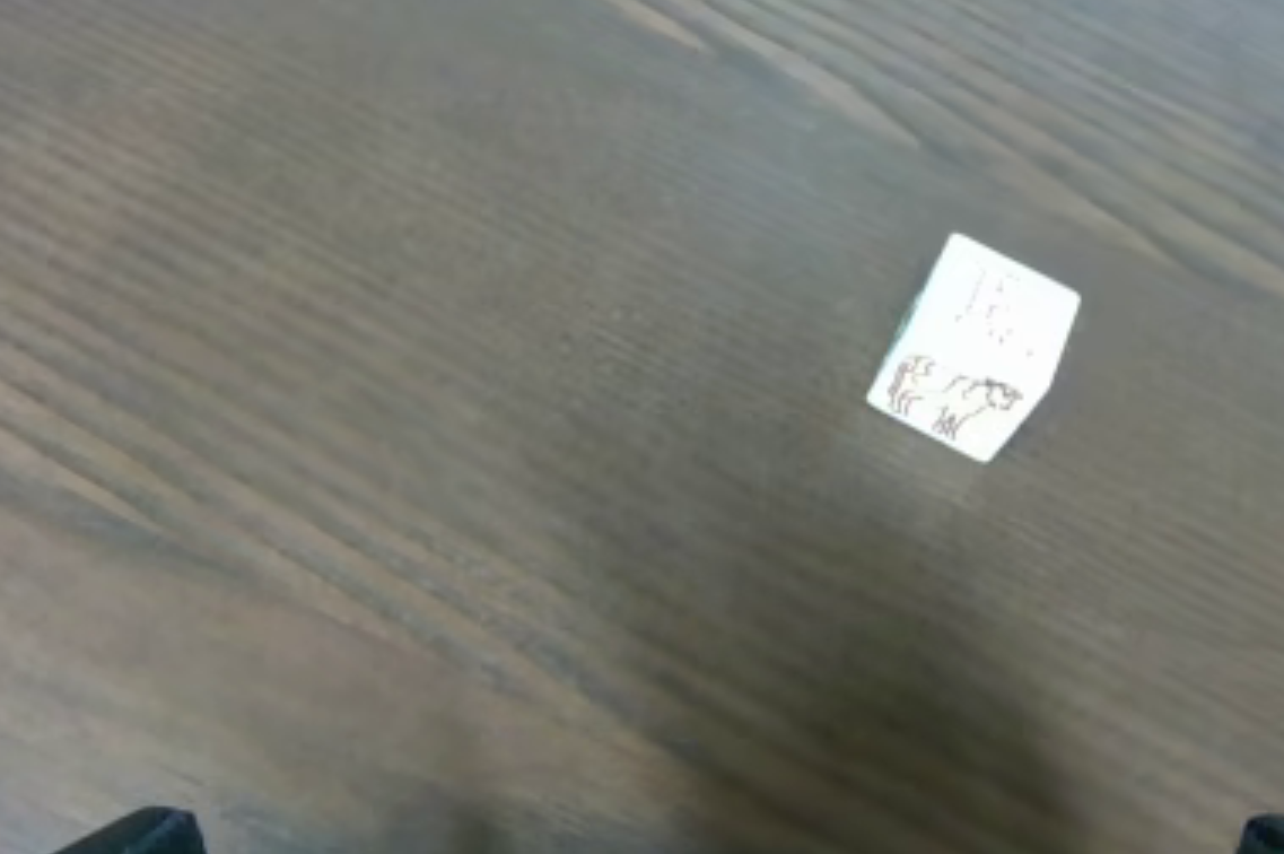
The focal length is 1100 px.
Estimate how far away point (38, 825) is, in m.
0.166
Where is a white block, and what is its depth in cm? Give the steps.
Location: (974, 360)
Endpoints: (936, 434), (1021, 265)
Size in the image = sqrt((1021 - 936)**2 + (434 - 265)**2) = 189 px
Real size ~ 3.9 cm
Distance = focal length * real size / size in the image = 1100 * 3.9 / 189 = 22.7 cm
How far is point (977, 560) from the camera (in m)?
0.228
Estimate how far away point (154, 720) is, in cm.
17.7
